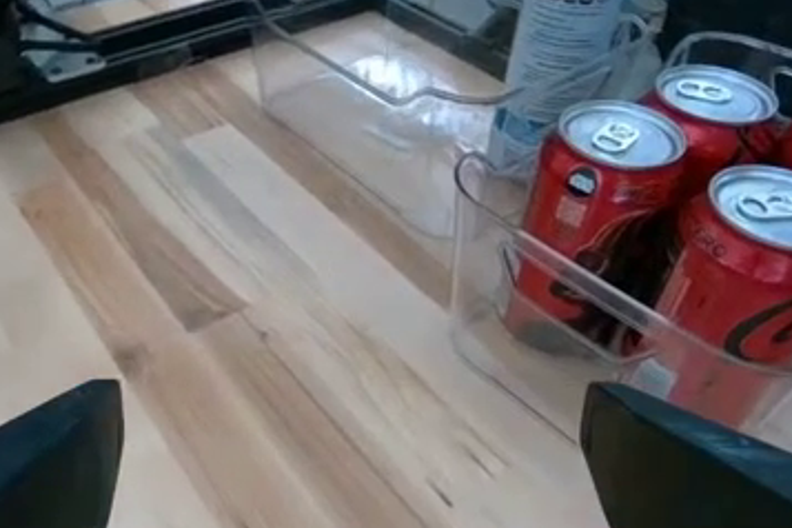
sideways alignment to the red soda can at pixel (770, 229) (mm):
171 to the right
gripper approach offset of the red soda can at pixel (770, 229) (mm):
166
